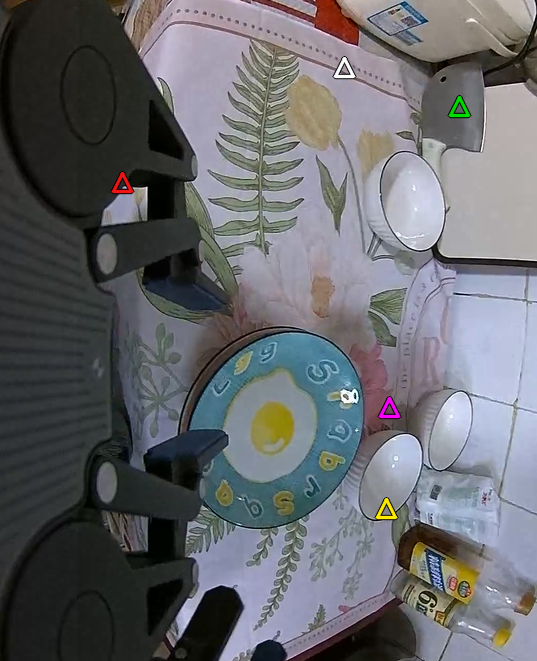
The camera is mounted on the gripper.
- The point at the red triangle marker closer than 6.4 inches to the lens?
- Yes.
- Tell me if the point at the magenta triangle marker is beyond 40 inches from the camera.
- No.
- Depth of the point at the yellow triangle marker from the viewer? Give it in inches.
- 17.9 inches.
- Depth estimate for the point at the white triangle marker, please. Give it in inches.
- 16.0 inches.
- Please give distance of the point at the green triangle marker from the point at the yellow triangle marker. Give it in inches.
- 22.4 inches.
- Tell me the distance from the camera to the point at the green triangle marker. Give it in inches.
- 17.5 inches.
